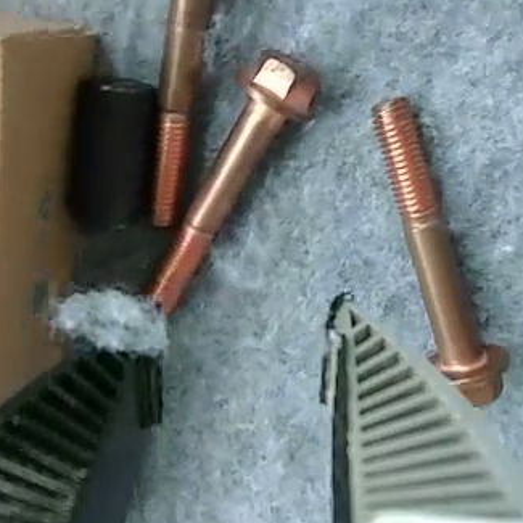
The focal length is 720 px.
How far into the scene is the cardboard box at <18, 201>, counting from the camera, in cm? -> ~15.2 centimeters
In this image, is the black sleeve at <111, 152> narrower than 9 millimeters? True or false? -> false
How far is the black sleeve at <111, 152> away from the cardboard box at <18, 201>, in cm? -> ~2.9 centimeters
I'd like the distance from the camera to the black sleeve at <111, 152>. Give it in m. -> ~0.171 meters
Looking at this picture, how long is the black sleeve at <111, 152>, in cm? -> ~3.7 centimeters
